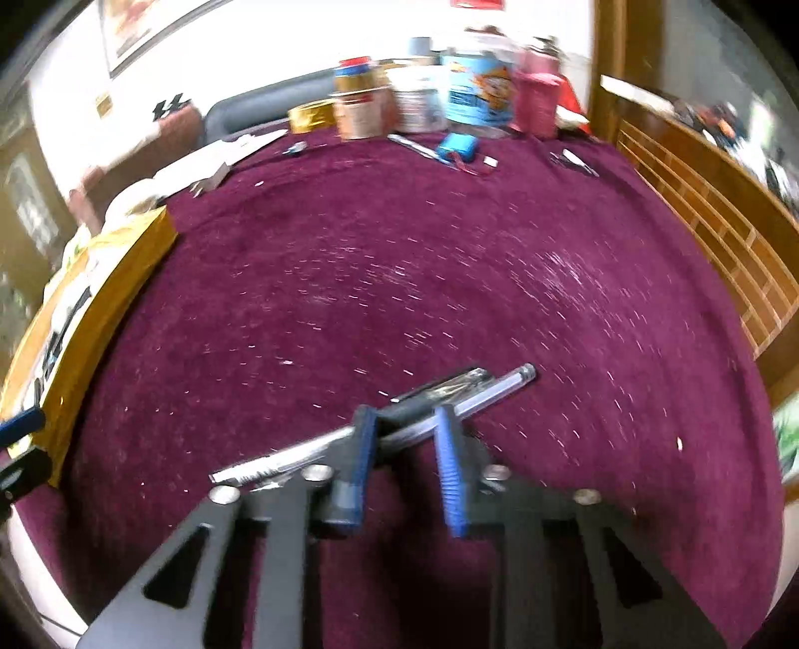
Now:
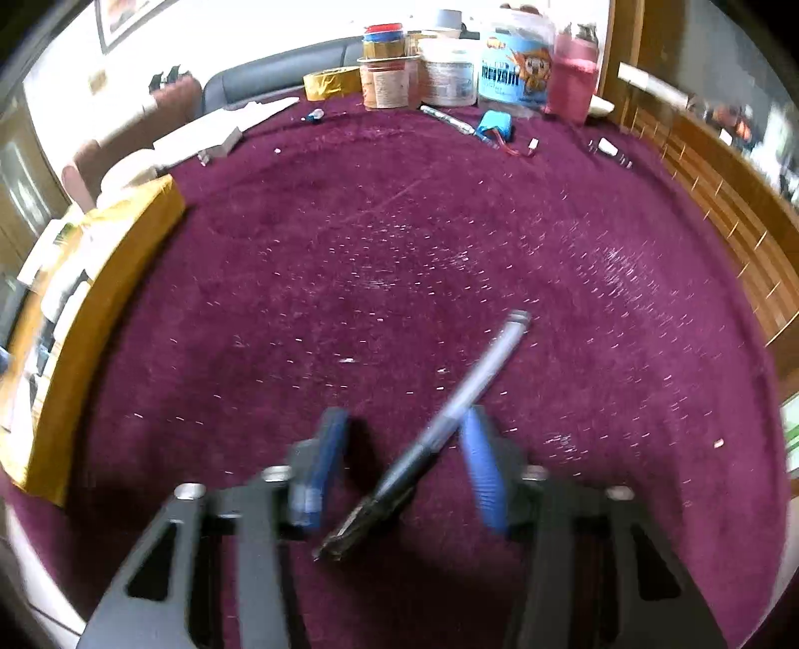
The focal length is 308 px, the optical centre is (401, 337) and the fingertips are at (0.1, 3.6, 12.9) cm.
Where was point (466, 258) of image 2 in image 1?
[402, 273]
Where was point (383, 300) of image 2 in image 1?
[323, 313]
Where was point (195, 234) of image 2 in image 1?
[181, 261]
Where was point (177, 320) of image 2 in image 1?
[161, 332]
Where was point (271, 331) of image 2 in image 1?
[232, 340]
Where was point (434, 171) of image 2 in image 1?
[388, 196]
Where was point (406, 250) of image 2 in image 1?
[350, 269]
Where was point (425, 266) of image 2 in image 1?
[364, 282]
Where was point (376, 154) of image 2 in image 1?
[341, 183]
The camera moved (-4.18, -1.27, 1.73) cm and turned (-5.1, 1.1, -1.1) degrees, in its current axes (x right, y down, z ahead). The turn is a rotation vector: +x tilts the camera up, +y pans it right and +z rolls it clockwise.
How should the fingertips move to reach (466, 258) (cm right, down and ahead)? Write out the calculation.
In image 1: (402, 273)
Lens distortion: small
Corrected for the turn = (402, 273) rotated by (5.1, -1.1, 1.1) degrees = (398, 244)
Shift in x = 398 - 466 = -68 px
Pixels from centre = 398 - 401 = -3 px
Depth = (focal length * move right - pixels from centre * move ahead) / shift = (308 * (-4.18) - (-3) * 1.73) / (-68) = (-1287.44 - (-5.19)) / (-68) = -1282.25 / (-68) = 18.9 cm
Right of the camera ~ 4.1 cm
Down from the camera ~ -5.0 cm
Offset = (right, down, depth) - fingertips = (4.1, -5.0, 18.9) - (0.1, 3.6, 12.9) = (4.0, -8.6, 6.0) cm
If I closed now, would that point be between the fingertips? no
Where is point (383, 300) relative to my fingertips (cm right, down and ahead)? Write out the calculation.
In image 1: (323, 313)
Lens distortion: small
Corrected for the turn = (323, 313) rotated by (5.1, -1.1, 1.1) degrees = (317, 283)
Shift in x = 317 - 383 = -66 px
Pixels from centre = 317 - 401 = -84 px
Depth = (focal length * move right - pixels from centre * move ahead) / shift = (308 * (-4.18) - (-84) * 1.73) / (-66) = (-1287.44 - (-145.32)) / (-66) = -1142.12 / (-66) = 17.3 cm
Right of the camera = (x - centre x) * depth / focal length = (383 - 401) * 17.3 / 308 = -1.0 cm
Down from the camera = (y - centre y) * depth / focal length = (300 - 337) * 17.3 / 308 = -2.1 cm
Offset = (right, down, depth) - fingertips = (-1.0, -2.1, 17.3) - (0.1, 3.6, 12.9) = (-1.1, -5.7, 4.4) cm
If I closed now, would that point be between the fingertips? no
